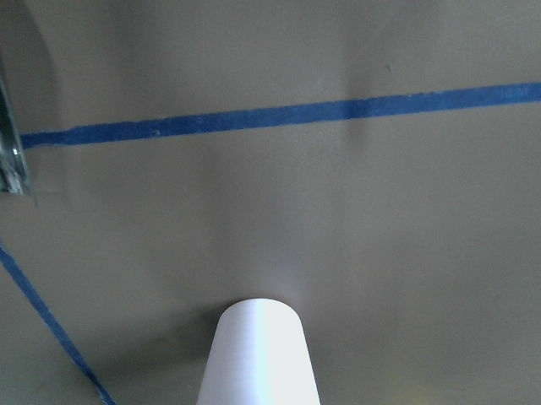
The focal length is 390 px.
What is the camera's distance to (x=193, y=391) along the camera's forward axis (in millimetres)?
336

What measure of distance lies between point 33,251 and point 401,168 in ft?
0.706

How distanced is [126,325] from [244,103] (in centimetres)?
18.9

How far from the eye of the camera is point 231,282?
25.1 centimetres

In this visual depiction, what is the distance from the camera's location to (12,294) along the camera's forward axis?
0.835 feet

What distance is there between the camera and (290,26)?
157mm

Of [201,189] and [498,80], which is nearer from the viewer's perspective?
[498,80]

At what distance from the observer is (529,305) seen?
27.0 cm

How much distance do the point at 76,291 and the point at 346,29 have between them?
0.224 metres

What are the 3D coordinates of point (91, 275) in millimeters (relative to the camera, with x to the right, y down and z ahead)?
(-113, 47, 245)

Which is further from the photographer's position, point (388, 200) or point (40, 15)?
point (388, 200)

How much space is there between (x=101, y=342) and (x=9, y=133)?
0.184 m

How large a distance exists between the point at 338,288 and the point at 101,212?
15.2cm

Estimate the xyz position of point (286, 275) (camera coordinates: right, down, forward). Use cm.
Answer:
(1.0, 4.7, 24.8)

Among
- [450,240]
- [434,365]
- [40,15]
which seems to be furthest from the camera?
[434,365]

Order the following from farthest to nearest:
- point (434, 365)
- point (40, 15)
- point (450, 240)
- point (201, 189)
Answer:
point (434, 365) > point (450, 240) > point (201, 189) > point (40, 15)

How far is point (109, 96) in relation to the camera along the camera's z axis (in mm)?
173

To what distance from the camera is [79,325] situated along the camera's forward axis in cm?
27.7

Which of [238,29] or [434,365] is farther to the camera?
[434,365]

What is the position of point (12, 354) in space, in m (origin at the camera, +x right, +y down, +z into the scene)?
(-0.199, 0.118, 0.298)

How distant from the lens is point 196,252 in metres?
0.234

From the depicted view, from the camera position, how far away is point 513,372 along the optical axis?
0.325 metres

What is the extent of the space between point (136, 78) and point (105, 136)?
3.5cm
